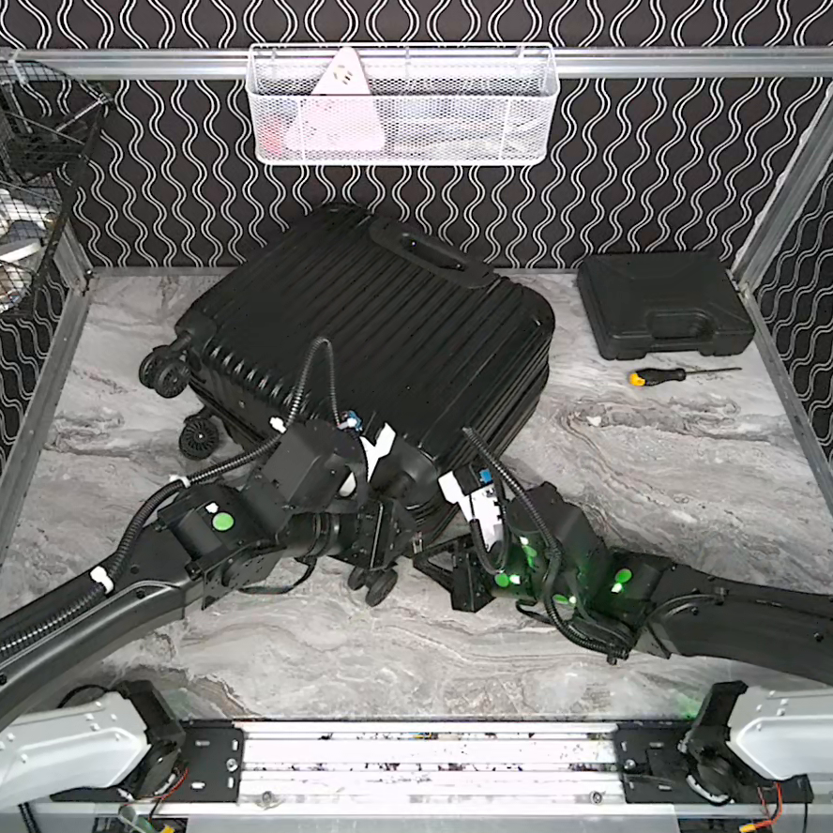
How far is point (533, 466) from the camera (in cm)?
99.1
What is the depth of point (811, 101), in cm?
100.8
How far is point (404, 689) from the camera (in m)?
0.811
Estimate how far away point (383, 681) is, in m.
0.814
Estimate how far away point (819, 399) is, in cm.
107.0
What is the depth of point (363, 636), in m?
0.847
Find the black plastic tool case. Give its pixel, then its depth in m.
(633, 304), 1.116 m
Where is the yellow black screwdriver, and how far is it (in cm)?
(637, 377), 106.4 cm
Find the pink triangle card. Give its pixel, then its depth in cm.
(340, 114), 87.5 cm
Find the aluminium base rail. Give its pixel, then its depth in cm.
(379, 768), 76.6 cm
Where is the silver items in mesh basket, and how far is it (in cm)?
(3, 236), 86.8 cm
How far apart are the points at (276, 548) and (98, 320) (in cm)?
74.3
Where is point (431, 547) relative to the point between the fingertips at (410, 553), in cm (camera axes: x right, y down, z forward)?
2.1, -1.6, -3.0
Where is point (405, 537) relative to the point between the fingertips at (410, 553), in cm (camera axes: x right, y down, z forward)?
-0.8, -3.8, -7.2
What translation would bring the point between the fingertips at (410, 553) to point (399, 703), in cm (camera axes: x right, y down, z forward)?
-1.3, 17.1, 0.2
